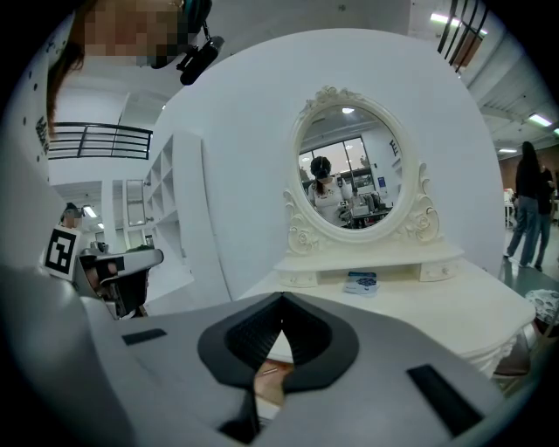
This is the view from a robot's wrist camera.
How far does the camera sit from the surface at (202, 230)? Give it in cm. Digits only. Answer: 87.5
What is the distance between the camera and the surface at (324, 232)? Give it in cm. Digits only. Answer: 54.2
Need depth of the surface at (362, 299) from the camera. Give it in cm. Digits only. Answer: 34.9
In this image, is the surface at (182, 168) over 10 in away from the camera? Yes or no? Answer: yes
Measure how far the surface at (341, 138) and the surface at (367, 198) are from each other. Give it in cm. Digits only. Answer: 28.8
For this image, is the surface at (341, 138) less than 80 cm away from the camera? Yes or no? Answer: yes
